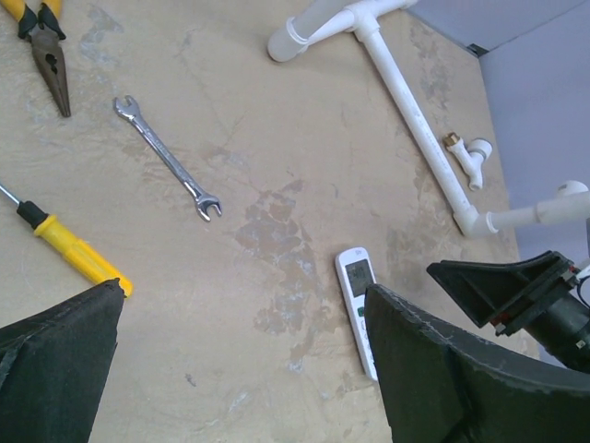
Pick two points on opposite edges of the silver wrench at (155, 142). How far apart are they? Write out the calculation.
Real span ≈ 12.4 cm
Edge pixels: (117, 97), (209, 207)
Apparent span = √((209 - 117)² + (207 - 97)²) = 143 px
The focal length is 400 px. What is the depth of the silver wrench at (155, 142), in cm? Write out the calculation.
Distance from the camera = focal length × real span / apparent span = 400 × 12.4 / 143 = 34.7 cm
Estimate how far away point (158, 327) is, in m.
0.321
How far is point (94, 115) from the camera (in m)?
0.329
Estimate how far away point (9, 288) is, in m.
0.268
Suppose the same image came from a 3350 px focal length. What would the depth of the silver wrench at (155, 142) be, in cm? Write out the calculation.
Distance from the camera = focal length × real span / apparent span = 3350 × 12.4 / 143 = 290.5 cm
